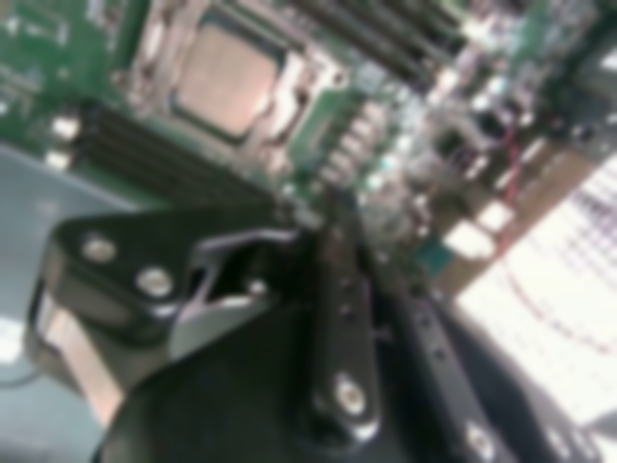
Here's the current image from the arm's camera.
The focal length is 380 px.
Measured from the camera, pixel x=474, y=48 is 17.3 cm away.
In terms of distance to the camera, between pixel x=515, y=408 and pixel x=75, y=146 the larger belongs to pixel x=75, y=146.
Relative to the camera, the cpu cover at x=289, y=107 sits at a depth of 18.9 cm.
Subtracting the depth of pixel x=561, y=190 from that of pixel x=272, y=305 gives -6.9 cm.
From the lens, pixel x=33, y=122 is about 20.3 cm away.
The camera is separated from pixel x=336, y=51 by 17.9 cm.
